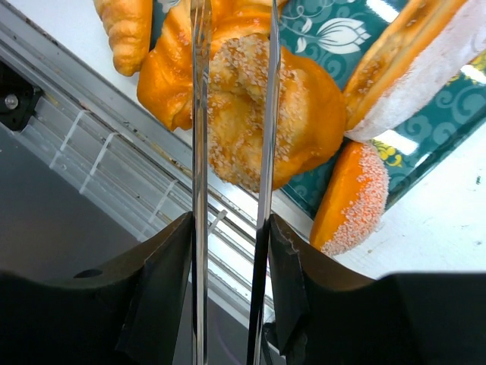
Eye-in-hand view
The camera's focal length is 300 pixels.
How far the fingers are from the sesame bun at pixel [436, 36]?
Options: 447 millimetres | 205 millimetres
205 millimetres
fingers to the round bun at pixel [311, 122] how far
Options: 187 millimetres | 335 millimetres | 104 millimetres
104 millimetres
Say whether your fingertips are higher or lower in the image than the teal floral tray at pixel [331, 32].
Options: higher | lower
lower
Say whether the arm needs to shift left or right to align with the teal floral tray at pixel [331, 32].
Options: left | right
right
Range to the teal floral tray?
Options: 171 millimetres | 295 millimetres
295 millimetres
